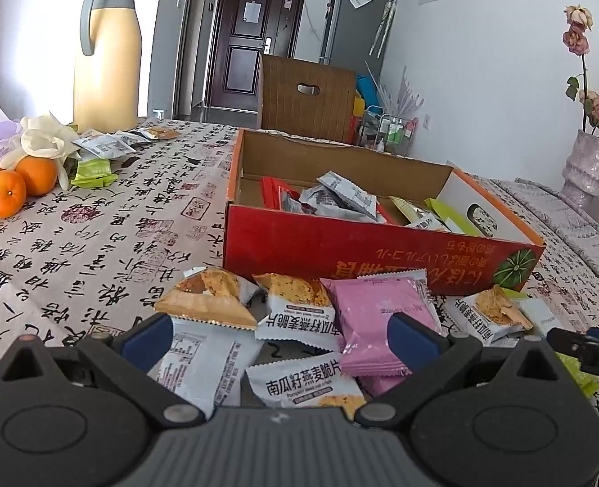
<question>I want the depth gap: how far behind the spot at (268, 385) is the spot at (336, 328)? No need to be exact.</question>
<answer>Approximately 5 centimeters</answer>
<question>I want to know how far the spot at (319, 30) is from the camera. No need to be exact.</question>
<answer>Approximately 401 centimeters</answer>
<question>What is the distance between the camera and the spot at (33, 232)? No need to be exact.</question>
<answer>Approximately 26 centimeters</answer>
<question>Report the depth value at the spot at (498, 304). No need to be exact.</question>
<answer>Approximately 29 centimeters</answer>
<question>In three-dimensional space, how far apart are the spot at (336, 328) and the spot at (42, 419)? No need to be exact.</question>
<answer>Approximately 19 centimeters</answer>
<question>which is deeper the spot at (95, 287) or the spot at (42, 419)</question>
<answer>The spot at (95, 287)</answer>
